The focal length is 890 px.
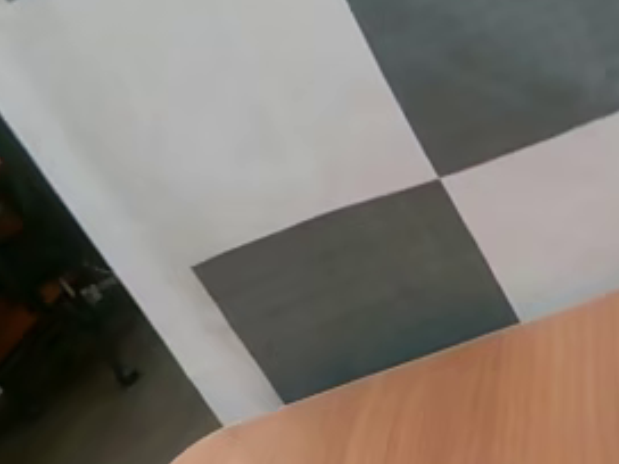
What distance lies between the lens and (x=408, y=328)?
477 mm

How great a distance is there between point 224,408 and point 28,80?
208 mm

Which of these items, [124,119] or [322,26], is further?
[124,119]

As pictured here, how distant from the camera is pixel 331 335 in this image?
0.492m

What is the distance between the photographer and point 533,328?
0.448m

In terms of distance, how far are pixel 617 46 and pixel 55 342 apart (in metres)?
2.608

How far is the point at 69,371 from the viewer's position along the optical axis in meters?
2.739

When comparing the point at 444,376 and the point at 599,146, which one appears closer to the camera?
the point at 599,146

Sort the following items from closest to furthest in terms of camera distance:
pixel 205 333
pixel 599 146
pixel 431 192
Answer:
pixel 599 146 < pixel 431 192 < pixel 205 333

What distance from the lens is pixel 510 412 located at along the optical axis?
404 millimetres

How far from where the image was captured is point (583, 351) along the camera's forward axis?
1.360 feet

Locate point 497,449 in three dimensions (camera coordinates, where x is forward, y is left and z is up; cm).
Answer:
(38.6, -8.4, -9.8)

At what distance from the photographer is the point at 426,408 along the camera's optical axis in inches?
17.39

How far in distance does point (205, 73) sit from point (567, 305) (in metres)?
0.210

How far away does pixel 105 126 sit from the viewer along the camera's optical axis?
1.529 feet

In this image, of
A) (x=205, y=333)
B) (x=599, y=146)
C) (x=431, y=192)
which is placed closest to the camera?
(x=599, y=146)

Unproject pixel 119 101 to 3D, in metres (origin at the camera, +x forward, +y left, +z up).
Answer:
(0.458, 0.089, 0.062)

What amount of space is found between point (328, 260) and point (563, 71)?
157 millimetres

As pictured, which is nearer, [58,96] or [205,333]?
[58,96]

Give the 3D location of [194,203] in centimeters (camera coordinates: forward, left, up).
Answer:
(47.5, 5.7, 1.4)

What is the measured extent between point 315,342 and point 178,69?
16.1 cm

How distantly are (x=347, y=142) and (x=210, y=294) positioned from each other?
0.124 m

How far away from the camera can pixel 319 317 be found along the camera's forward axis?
489 mm
